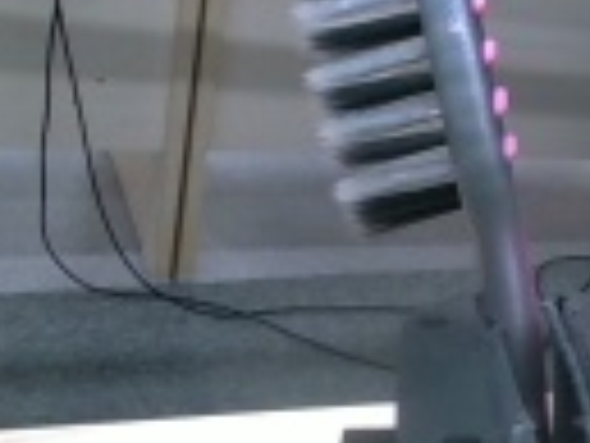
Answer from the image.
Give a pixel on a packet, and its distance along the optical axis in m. This image doesn't seem to have a packet in it.
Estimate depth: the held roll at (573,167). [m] I can't tell, because I don't see any held roll.
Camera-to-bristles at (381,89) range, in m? I'd estimate 0.10 meters.
